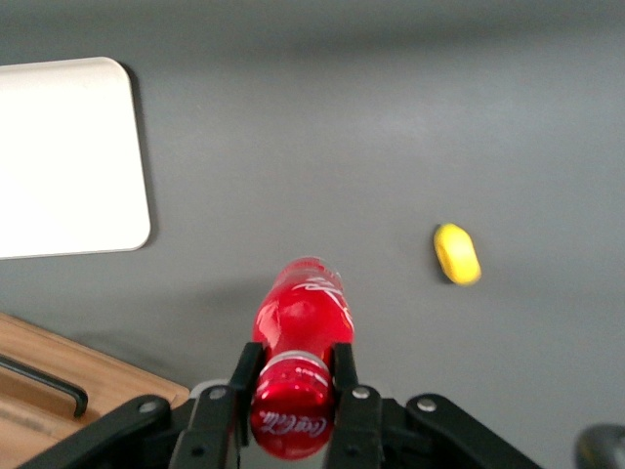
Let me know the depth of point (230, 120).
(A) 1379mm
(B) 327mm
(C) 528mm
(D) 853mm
(C) 528mm

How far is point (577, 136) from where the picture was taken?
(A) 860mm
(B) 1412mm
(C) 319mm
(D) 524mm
(D) 524mm

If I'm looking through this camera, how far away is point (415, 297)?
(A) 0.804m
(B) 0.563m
(B) 0.563m

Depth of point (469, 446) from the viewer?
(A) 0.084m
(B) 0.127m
(A) 0.084m

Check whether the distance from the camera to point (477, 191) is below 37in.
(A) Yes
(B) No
(A) Yes

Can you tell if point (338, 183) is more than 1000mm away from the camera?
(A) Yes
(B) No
(B) No

